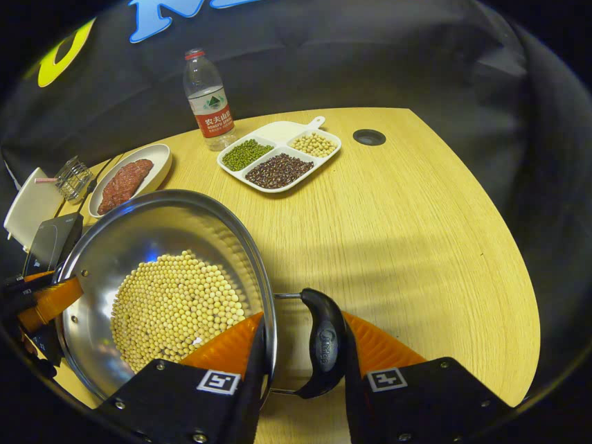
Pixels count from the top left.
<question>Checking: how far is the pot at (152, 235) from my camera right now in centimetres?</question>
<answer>Maybe 21.8 centimetres.</answer>
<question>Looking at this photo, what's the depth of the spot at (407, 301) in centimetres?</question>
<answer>About 16.3 centimetres from the camera.</answer>
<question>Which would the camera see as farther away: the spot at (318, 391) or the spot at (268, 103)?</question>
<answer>I think the spot at (268, 103).</answer>
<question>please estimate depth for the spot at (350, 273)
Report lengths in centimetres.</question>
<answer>It's about 19.1 centimetres away.</answer>
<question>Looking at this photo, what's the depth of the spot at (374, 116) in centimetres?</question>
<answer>Somewhere near 38.3 centimetres.</answer>
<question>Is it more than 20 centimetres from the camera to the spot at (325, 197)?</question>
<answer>yes</answer>
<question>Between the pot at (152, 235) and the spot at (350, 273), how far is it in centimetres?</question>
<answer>Roughly 21.9 centimetres.</answer>
